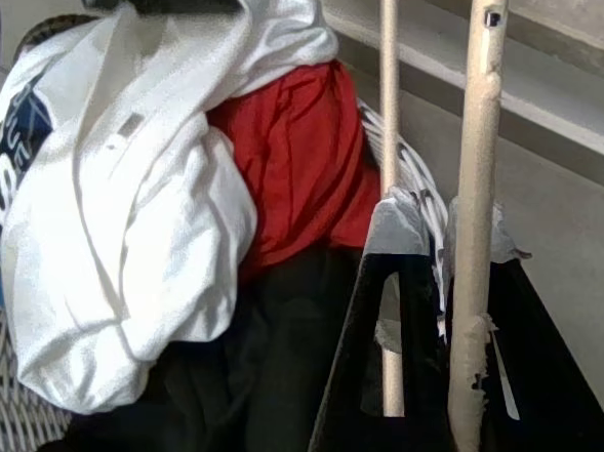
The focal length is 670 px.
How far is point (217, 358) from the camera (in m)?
0.437
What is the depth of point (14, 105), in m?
0.405
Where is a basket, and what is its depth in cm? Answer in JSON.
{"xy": [8, 422], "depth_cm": 48.1}
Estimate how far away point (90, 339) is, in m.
0.367
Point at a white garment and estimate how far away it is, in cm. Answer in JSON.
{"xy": [122, 219], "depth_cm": 36.3}
